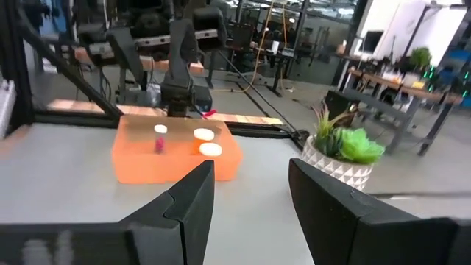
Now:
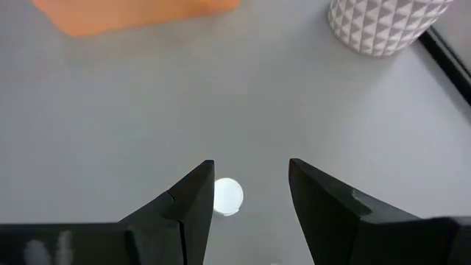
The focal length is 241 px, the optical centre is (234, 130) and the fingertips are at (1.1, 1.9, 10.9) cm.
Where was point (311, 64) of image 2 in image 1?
[284, 213]
